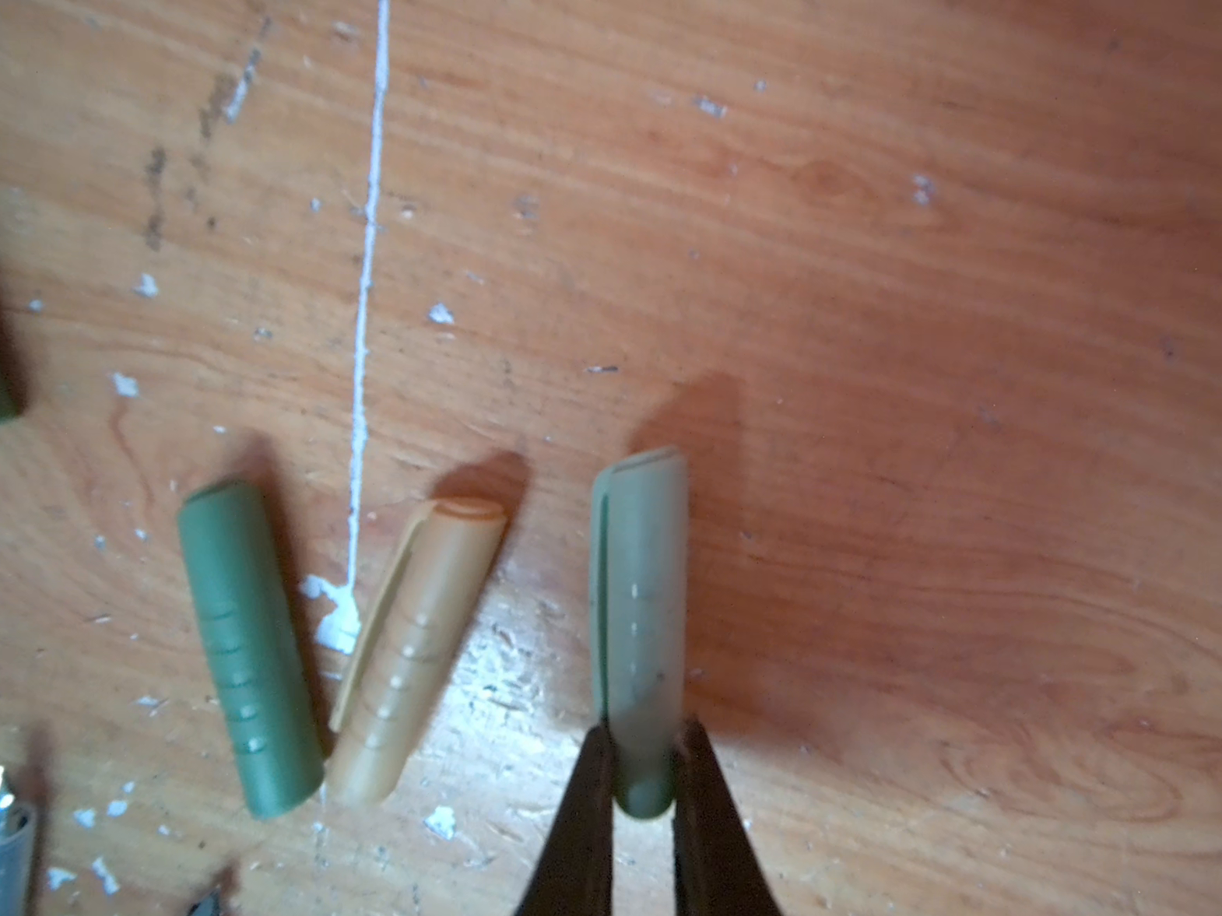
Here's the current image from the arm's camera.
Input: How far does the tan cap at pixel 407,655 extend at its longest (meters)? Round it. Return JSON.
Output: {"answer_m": 0.06}
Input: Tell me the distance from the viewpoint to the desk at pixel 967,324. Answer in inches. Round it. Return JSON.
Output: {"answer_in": 3}
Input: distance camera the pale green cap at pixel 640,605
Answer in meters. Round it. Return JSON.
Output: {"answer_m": 0.08}
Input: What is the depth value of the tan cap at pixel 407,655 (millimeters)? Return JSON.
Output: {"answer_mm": 90}
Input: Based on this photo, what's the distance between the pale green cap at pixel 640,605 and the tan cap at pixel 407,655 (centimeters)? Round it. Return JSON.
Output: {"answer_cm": 4}
